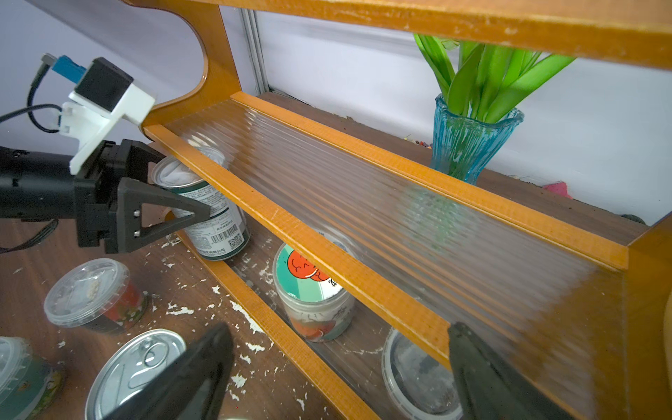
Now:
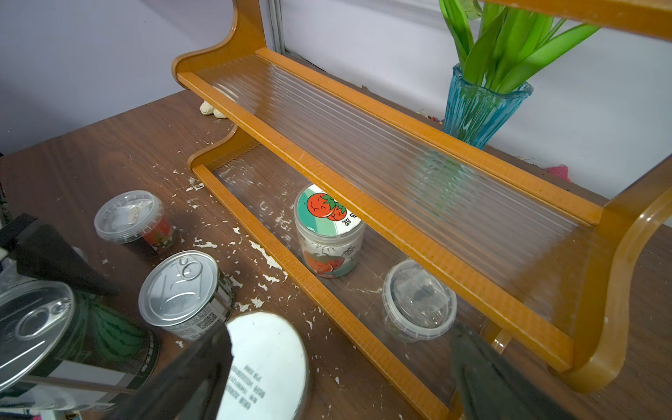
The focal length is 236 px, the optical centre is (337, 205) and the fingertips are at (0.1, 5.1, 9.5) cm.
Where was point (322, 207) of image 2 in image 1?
[305, 265]
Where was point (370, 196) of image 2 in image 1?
[355, 258]
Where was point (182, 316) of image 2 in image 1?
out of view
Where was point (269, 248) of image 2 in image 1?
[251, 311]
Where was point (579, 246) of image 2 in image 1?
[607, 297]
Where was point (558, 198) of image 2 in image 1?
[573, 239]
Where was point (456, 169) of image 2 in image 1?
[450, 210]
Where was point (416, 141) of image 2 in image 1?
[404, 180]
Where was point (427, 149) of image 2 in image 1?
[417, 187]
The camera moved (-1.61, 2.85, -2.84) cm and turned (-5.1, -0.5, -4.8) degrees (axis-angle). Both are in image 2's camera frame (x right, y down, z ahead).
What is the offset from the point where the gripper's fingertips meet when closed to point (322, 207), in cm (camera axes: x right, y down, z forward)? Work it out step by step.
Same point in image 1: (305, 265)
Lens distortion: small, but non-square pixels can throw off triangulation
Estimated depth ≈ 26.0 cm
Right of the camera = (x - centre x) · depth / focal length = (322 - 337) · 26.0 / 236 = -1.7 cm
Down from the camera = (y - centre y) · depth / focal length = (207 - 205) · 26.0 / 236 = 0.2 cm
Offset = (right, down, depth) - fingertips = (-1.7, 0.2, 26.0) - (0.1, 5.1, 9.5) = (-1.8, -4.9, 16.5) cm
Between the fingers? no
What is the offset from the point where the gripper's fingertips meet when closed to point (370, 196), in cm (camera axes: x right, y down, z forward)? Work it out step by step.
Same point in image 1: (355, 258)
Lens distortion: small, but non-square pixels can throw off triangulation
Estimated depth ≈ 20.6 cm
Right of the camera = (x - centre x) · depth / focal length = (370 - 337) · 20.6 / 236 = 2.9 cm
Down from the camera = (y - centre y) · depth / focal length = (196 - 205) · 20.6 / 236 = -0.8 cm
Offset = (right, down, depth) - fingertips = (2.9, -0.8, 20.6) - (0.1, 5.1, 9.5) = (2.8, -5.9, 11.1) cm
Between the fingers? no
